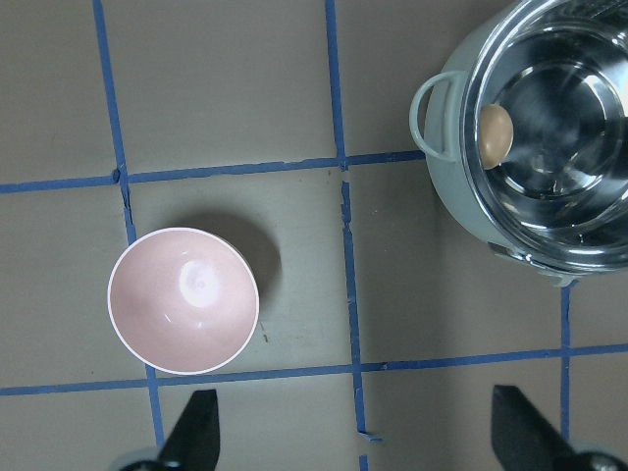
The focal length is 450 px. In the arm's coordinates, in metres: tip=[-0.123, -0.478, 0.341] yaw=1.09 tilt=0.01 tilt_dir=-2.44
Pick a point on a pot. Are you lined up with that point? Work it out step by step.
Pot: at (548, 61)
Spot straight below the gripper: (332, 254)
Gap right in the image ≈ 0.211 m
Gap up in the image ≈ 0.190 m
Image right, in the arm's axes = (cos(yaw), sin(yaw)) = (cos(1.09), sin(1.09)) = (0.462, 0.887)
Image up, in the arm's axes = (-sin(yaw), cos(yaw)) = (-0.887, 0.462)
Move = gap right * image right + gap up * image up = 0.211 * (0.462, 0.887) + 0.190 * (-0.887, 0.462) = (-0.071, 0.275) m
New position = tip + move = (-0.123, -0.478) + (-0.071, 0.275) = (-0.194, -0.203) m
Distance to move = sqrt((-0.071)^2 + 0.275^2) = 0.284 m
Lined up (within 0.02 m)? 0.284 >= 0.02, so no
